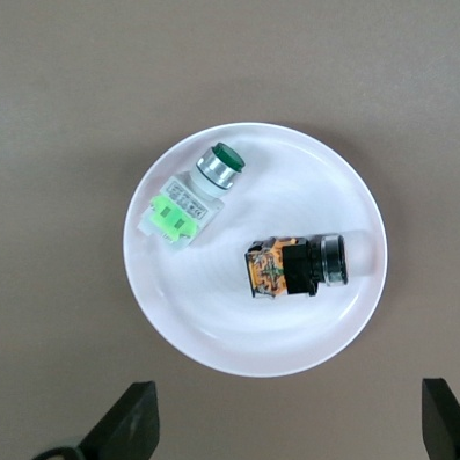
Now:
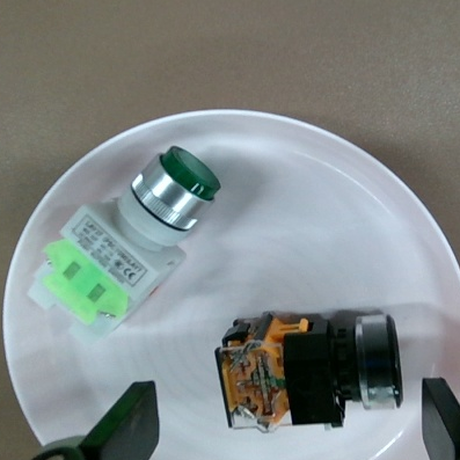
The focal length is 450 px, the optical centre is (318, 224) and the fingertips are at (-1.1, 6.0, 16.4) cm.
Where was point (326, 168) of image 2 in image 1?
[305, 153]
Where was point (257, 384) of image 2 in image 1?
[268, 272]
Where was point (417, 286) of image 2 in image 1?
[358, 220]
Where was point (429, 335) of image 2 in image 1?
[364, 248]
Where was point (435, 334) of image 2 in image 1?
[367, 247]
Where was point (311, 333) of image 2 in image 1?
[297, 244]
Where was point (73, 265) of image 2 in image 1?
[166, 209]
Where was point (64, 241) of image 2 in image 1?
[161, 196]
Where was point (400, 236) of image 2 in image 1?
[347, 191]
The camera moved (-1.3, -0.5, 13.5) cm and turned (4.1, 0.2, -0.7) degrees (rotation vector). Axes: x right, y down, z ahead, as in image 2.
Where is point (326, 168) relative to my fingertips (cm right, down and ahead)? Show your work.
Match in image 1: (305, 153)
Lens distortion: small
With the camera's turn undone = (305, 153) rotated by (-4.1, -0.2, 0.7) degrees = (304, 186)
Shift in x = 304 - 326 = -22 px
Pixels from centre = 304 - 318 = -14 px
Depth = (focal length × move right - pixels from centre × move ahead) / shift = (450 × (-1.3) - (-14) × 13.5) / (-22) = (-585 - (-189)) / (-22) = -396 / (-22) = 18.0 cm
Right of the camera = (x - centre x) × depth / focal length = (326 - 318) × 18.0 / 450 = 0.3 cm
Down from the camera = (y - centre y) × depth / focal length = (168 - 224) × 18.0 / 450 = -2.2 cm
Offset = (right, down, depth) - fingertips = (0.3, -2.2, 18.0) - (-1.1, 6.0, 16.4) = (1.4, -8.2, 1.6) cm
Between the fingers? no
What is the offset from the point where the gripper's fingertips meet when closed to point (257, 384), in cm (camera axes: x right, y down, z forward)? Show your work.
Match in image 1: (268, 272)
Lens distortion: small
With the camera's turn undone = (268, 272) rotated by (-4.1, -0.2, 0.7) degrees = (265, 304)
Shift in y = 304 - 384 = -80 px
Pixels from centre = 304 - 224 = 80 px
Depth = (focal length × move down - pixels from centre × move ahead) / shift = (450 × (-0.5) - 80 × 13.5) / (-80) = (-225 - 1080) / (-80) = -1305 / (-80) = 16.3 cm
Right of the camera = (x - centre x) × depth / focal length = (257 - 318) × 16.3 / 450 = -2.2 cm
Down from the camera = (y - centre y) × depth / focal length = (384 - 224) × 16.3 / 450 = 5.8 cm
Offset = (right, down, depth) - fingertips = (-2.2, 5.8, 16.3) - (-1.1, 6.0, 16.4) = (-1.1, -0.2, -0.1) cm
Between the fingers? yes
